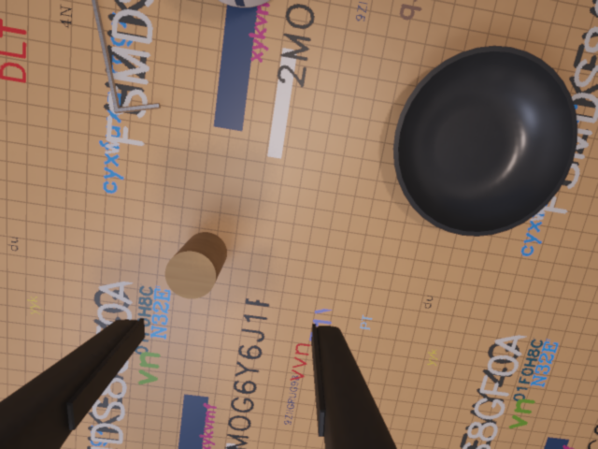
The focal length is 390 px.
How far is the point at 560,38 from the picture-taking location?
0.795 ft

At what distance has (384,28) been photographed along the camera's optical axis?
0.779 feet

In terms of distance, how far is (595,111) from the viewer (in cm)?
25.3

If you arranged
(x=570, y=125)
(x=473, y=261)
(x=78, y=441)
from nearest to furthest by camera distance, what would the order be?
1. (x=570, y=125)
2. (x=473, y=261)
3. (x=78, y=441)

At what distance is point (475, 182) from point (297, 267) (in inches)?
5.18

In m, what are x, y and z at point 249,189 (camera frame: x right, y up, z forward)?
(-0.033, 0.023, 0.257)

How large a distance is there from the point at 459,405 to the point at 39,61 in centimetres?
37.5

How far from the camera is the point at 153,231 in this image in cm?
26.1

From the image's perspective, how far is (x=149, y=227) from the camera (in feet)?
0.854

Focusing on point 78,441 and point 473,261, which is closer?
point 473,261

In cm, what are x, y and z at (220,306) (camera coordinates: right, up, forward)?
(-5.5, -5.8, 27.5)

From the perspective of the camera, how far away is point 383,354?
0.944 ft

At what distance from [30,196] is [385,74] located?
0.795ft

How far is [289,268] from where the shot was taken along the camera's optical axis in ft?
0.887

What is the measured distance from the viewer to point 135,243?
0.262m

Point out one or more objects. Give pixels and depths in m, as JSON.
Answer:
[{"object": "hex key", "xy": [109, 69], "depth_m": 0.235}, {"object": "cylinder", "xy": [196, 266], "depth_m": 0.221}, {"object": "bowl", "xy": [485, 140], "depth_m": 0.251}]

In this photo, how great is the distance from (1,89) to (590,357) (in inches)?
17.63
